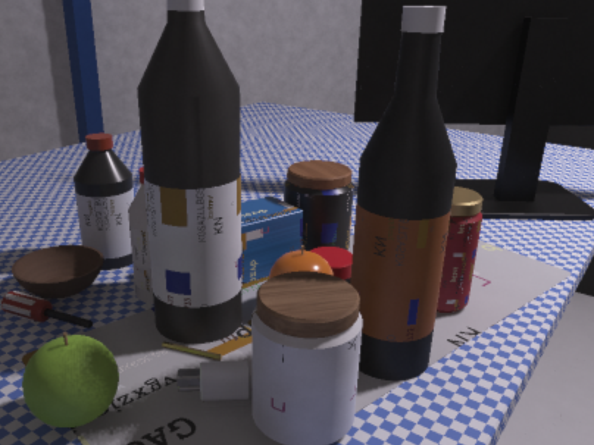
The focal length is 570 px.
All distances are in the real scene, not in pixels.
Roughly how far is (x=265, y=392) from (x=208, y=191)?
0.176 m

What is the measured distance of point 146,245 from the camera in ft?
1.889

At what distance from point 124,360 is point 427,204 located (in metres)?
0.298

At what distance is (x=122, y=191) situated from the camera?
65.0 centimetres

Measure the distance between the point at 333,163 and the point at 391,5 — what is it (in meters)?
0.269

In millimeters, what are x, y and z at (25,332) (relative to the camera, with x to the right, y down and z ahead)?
(-266, 108, 543)

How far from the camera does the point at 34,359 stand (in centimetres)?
41.0

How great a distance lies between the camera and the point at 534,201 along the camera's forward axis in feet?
2.998

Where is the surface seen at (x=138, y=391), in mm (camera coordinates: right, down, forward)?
(-133, 142, 468)

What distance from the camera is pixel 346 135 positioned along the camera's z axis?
4.409 ft

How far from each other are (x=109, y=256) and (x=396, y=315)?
36.3 centimetres

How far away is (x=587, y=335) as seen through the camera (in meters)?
2.022

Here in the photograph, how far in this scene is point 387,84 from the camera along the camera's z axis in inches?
34.14

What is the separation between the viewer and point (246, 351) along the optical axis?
0.527 m

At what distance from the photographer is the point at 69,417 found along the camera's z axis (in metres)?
0.401

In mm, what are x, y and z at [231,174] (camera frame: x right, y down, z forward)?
(-58, -42, 495)
